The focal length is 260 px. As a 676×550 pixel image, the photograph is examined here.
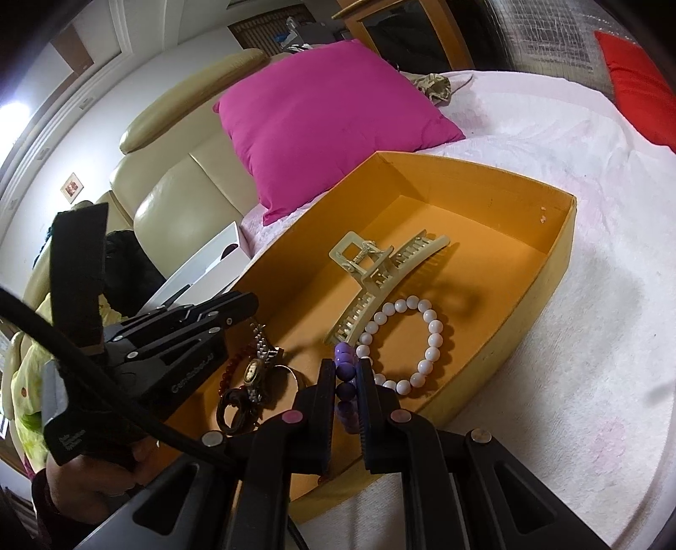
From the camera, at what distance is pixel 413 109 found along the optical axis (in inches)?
13.71

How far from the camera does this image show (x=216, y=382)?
273 millimetres

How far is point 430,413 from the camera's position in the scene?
0.10 metres

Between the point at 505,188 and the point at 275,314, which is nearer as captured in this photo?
the point at 505,188

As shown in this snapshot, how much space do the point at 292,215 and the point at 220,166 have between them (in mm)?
242

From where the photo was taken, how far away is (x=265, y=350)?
0.23 metres

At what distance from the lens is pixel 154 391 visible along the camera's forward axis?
3.32 inches

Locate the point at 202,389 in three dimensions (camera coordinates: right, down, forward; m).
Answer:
(-0.174, 0.112, 0.275)

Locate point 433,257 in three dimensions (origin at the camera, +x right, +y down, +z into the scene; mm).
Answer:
(74, -34, 200)

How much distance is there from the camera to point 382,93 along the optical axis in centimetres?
34.3

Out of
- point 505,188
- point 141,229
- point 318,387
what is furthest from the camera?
point 141,229

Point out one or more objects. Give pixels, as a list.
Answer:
- black handle block [70, 438]

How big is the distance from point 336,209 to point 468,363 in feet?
0.66

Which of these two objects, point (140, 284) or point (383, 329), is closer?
point (383, 329)

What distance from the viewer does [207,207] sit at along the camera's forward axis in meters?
0.47

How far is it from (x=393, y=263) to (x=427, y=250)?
3.1cm

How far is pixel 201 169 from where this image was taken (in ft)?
1.49

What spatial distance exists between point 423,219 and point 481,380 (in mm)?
165
